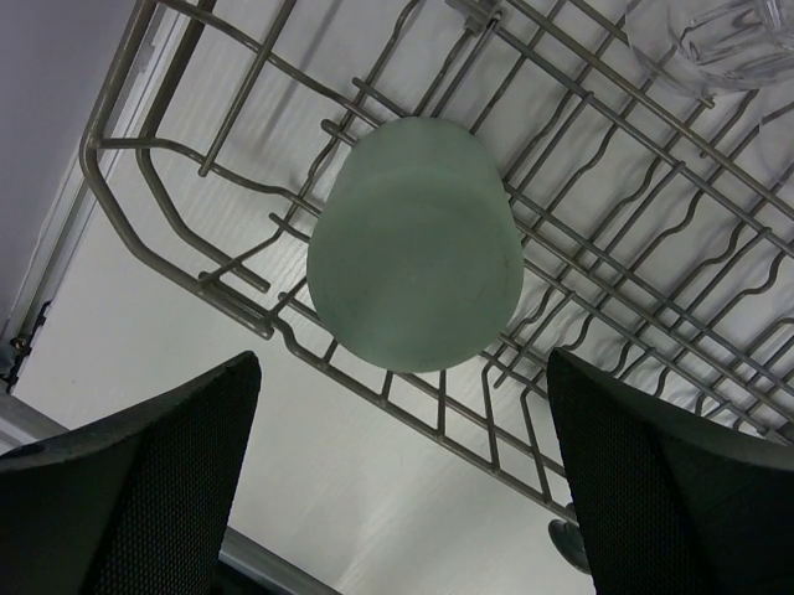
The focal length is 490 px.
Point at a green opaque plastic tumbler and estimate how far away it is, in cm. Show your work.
Location: (414, 269)
Opposite edges: (310, 244), (520, 244)
Size in pixels = 520 - 310 = 210 px
Physical size ≈ 5.7 cm
Depth = focal length * physical size / size in pixels = 490 * 5.7 / 210 = 13.3 cm
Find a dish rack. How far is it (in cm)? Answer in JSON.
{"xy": [690, 322], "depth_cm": 27.4}
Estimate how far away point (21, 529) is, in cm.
6.2
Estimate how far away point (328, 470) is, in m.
0.33
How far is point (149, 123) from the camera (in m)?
0.21
